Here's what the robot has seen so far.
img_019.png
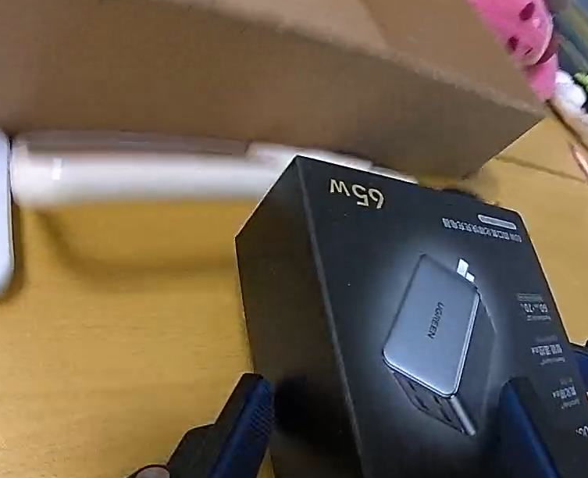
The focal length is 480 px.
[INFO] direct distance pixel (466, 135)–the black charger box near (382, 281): 16 centimetres
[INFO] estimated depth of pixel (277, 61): 16 centimetres
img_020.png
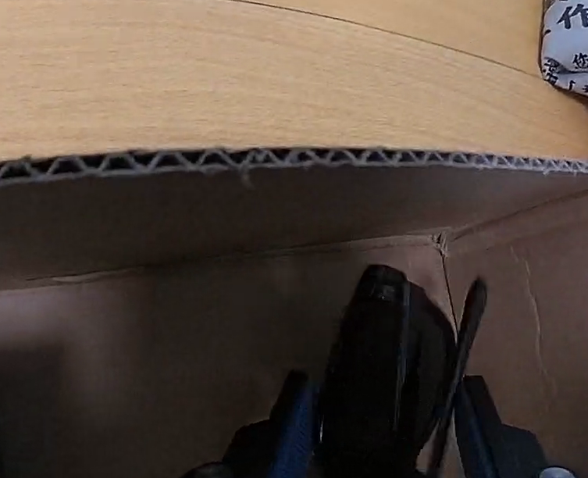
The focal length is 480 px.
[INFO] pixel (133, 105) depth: 14 centimetres
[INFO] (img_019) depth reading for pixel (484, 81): 31 centimetres
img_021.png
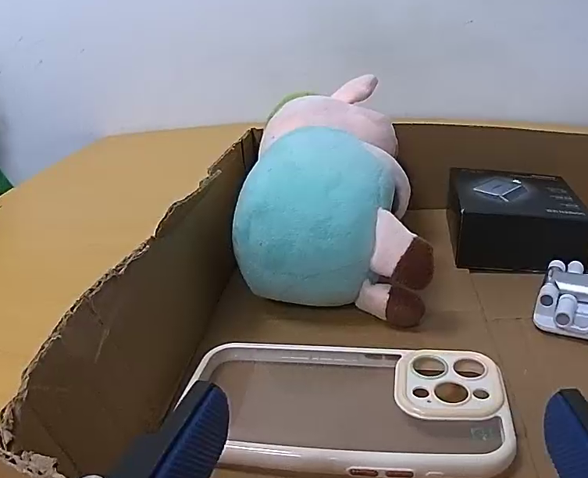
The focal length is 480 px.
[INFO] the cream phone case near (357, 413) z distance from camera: 21 centimetres
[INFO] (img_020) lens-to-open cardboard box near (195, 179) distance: 6 centimetres
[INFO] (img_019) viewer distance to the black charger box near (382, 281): 12 centimetres
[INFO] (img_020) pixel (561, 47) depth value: 29 centimetres
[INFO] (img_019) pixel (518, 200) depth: 38 centimetres
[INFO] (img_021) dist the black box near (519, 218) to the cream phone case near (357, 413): 18 centimetres
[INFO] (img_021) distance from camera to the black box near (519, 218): 30 centimetres
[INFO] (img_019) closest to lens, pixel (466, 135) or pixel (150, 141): pixel (150, 141)
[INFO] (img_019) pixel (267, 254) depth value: 14 centimetres
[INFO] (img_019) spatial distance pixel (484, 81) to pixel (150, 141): 24 centimetres
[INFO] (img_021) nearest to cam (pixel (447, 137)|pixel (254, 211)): pixel (254, 211)
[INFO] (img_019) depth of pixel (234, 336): 18 centimetres
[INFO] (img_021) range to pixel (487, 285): 30 centimetres
